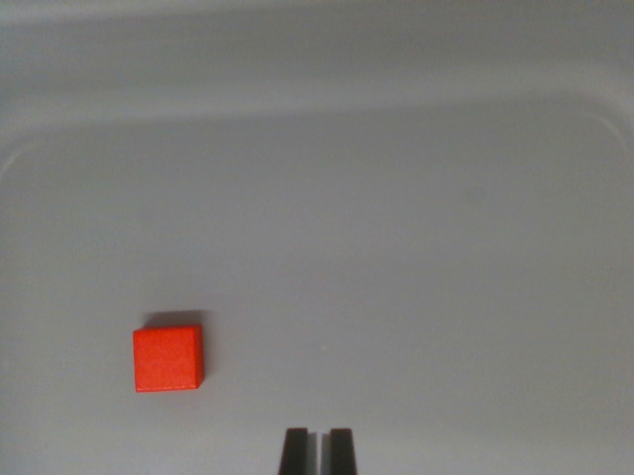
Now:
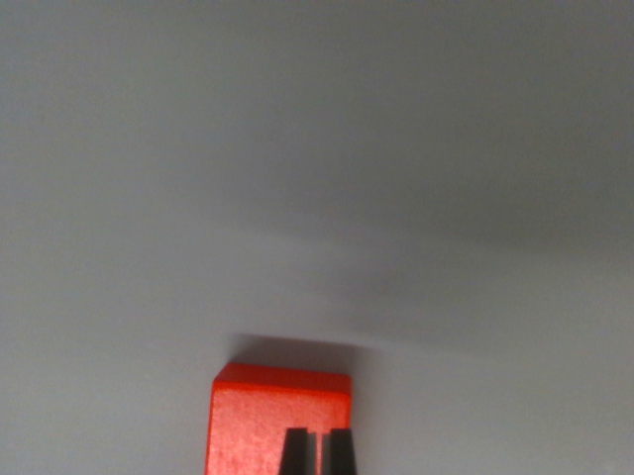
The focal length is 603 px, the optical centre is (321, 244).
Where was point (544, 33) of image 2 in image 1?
[261, 159]
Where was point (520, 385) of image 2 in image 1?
[278, 316]
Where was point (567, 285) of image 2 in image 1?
[291, 267]
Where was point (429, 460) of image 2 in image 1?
[243, 358]
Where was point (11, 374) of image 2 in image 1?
[41, 351]
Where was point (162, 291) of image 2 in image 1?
[108, 299]
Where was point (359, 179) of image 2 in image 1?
[191, 234]
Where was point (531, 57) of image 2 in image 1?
[257, 170]
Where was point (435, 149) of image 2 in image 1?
[223, 215]
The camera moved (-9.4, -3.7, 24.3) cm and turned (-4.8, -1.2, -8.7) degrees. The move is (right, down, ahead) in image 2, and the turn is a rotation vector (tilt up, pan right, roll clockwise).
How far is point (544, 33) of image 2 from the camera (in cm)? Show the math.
Same point in image 1: (261, 159)
Lens distortion: small
Without the rotation = (261, 159) rotated by (4.8, 1.2, 8.7) degrees = (290, 100)
Parallax in x = 290 - 544 = -254 px
Pixels from centre = 290 - 321 = -31 px
Depth = (focal length * move right - pixels from centre * move ahead) / parallax = (603 * (-9.4) - (-31) * 24.3) / (-254) = (-5668.2 - (-753.3)) / (-254) = -4914.9 / (-254) = 19.3 cm
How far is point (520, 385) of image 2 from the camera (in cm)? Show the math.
Same point in image 1: (278, 316)
Lens distortion: small
Without the rotation = (278, 316) rotated by (4.8, 1.2, 8.7) degrees = (284, 259)
Parallax in x = 284 - 520 = -236 px
Pixels from centre = 284 - 321 = -37 px
Depth = (focal length * move right - pixels from centre * move ahead) / parallax = (603 * (-9.4) - (-37) * 24.3) / (-236) = (-5668.2 - (-899.1)) / (-236) = -4769.1 / (-236) = 20.2 cm
